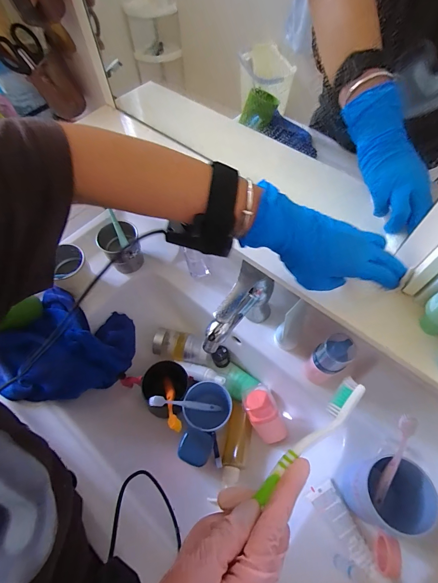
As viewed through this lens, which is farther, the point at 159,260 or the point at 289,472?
the point at 159,260

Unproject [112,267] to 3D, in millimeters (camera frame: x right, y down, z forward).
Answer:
(-212, -48, 608)

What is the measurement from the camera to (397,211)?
34.0 centimetres

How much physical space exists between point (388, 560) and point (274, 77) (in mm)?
1944

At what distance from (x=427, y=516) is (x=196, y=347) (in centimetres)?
42.1

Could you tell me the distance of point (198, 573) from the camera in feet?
0.59

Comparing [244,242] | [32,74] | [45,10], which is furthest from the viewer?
[32,74]

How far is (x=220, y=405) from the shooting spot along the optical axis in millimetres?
599

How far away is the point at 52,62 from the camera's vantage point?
481 millimetres

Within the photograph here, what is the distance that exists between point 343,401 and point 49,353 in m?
0.45

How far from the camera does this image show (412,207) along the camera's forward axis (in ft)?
1.08

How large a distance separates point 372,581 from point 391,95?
0.56 meters

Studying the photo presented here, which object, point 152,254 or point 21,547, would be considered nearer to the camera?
point 21,547

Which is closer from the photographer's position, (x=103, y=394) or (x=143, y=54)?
(x=103, y=394)

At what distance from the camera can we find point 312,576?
397mm

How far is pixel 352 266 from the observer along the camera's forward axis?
29.2cm

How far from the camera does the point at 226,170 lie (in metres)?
0.26

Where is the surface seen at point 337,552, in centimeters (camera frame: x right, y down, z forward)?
(15.7, 34.6, 40.2)

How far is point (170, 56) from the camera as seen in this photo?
2.02 m

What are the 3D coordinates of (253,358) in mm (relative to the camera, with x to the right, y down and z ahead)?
(66, 130, 590)

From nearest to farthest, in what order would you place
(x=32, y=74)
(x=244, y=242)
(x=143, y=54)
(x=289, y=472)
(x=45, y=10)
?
1. (x=289, y=472)
2. (x=244, y=242)
3. (x=45, y=10)
4. (x=32, y=74)
5. (x=143, y=54)

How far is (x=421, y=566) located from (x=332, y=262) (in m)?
0.40

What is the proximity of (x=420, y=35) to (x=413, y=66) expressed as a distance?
0.04 meters
